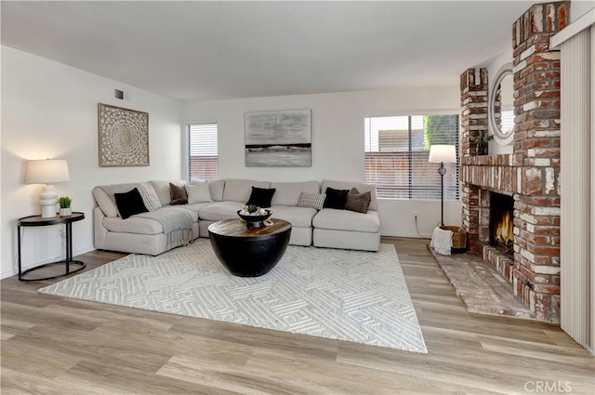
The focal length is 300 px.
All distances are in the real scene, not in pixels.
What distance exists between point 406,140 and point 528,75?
269 centimetres

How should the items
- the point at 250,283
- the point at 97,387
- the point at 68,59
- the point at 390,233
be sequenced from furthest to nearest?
1. the point at 390,233
2. the point at 68,59
3. the point at 250,283
4. the point at 97,387

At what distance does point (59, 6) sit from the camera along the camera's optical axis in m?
2.41

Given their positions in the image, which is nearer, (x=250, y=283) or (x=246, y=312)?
(x=246, y=312)

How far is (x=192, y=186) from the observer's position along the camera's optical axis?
562cm

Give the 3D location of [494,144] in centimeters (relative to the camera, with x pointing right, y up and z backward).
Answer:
(246, 66, -370)

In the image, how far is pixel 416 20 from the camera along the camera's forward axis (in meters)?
2.66

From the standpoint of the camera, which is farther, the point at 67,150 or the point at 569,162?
the point at 67,150

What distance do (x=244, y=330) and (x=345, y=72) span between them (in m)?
3.55

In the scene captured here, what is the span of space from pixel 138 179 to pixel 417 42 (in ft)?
15.5

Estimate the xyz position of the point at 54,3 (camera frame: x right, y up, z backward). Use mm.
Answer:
(-1947, 1556, -2369)

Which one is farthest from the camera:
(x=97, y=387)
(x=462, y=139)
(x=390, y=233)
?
(x=390, y=233)

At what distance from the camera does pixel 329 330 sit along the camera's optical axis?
221 centimetres

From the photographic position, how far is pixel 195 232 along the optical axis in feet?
15.9

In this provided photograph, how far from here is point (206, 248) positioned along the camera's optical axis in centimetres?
434

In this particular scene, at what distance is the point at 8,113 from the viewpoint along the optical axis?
129 inches

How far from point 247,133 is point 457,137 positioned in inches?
148

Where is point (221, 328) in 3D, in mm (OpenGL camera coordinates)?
(-573, -991, -2236)

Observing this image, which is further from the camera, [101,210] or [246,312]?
[101,210]

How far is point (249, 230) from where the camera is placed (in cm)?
328

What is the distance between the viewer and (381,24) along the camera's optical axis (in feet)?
8.95

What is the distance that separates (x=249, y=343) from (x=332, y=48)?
9.94ft

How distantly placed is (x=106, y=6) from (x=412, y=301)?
360cm
